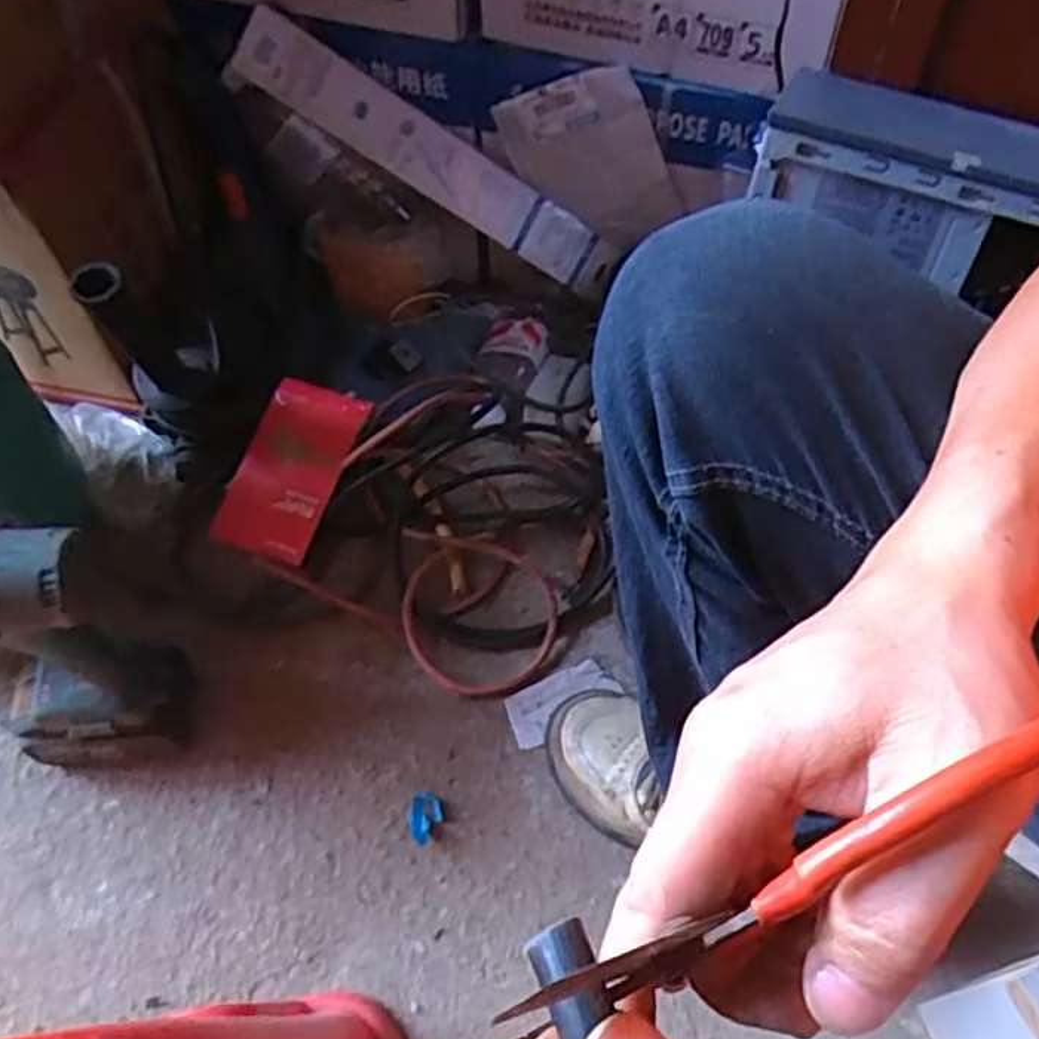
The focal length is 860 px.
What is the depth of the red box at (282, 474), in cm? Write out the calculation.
Edges: (326, 389), (251, 555)
True size ≈ 16.2 cm
Size in the image = sqrt((326 - 251)^2 + (555 - 389)^2) = 182 px
Depth = focal length * true size / size in the image = 860 * 16.2 / 182 = 76.5 cm
